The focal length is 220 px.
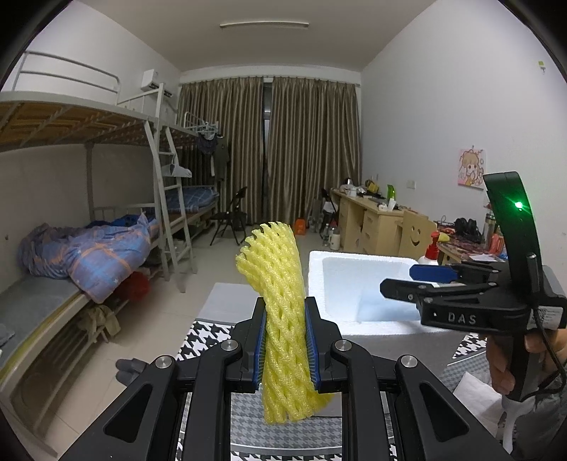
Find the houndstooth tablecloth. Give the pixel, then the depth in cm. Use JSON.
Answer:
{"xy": [202, 333], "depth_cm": 36.2}

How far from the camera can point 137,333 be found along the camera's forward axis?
1.194 meters

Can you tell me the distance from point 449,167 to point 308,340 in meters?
2.045

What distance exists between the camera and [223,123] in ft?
10.756

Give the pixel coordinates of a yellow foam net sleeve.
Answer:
(280,312)

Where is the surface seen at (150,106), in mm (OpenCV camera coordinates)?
(-2063, -2152, 2355)

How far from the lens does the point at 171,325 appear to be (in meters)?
1.352

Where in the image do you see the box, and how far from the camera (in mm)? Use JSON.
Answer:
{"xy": [319, 276], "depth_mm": 254}

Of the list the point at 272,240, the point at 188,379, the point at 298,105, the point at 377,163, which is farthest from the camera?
the point at 298,105

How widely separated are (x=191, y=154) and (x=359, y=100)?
3246 mm

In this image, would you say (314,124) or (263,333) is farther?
(314,124)

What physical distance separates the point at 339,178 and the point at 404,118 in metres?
1.772

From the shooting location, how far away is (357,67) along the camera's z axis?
280.8 centimetres

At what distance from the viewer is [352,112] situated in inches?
127.92

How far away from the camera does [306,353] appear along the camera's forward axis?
0.312ft

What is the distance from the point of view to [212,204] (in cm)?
333.2

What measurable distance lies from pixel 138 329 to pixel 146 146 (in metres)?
2.674

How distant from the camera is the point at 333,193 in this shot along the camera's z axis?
340.8 centimetres

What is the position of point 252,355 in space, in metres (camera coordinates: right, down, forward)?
(-0.012, 0.041, 0.074)

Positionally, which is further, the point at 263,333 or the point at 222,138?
the point at 222,138
